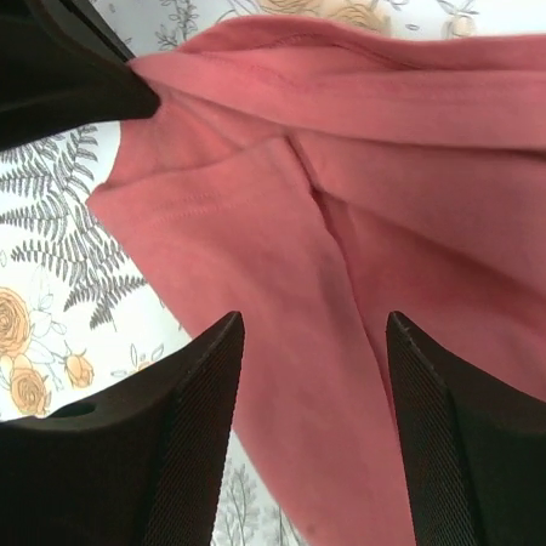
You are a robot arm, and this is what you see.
Along the approach vector, what's the offset from the TCP to the red cloth at (326,176)?
The forward offset of the red cloth at (326,176) from the gripper's fingertips along the gripper's axis is 6.3 centimetres.
Could you tell me how far to the left or right the red cloth at (326,176) is from the fingers?
For the fingers to line up with the red cloth at (326,176), the hand should shift 0.4 centimetres right.
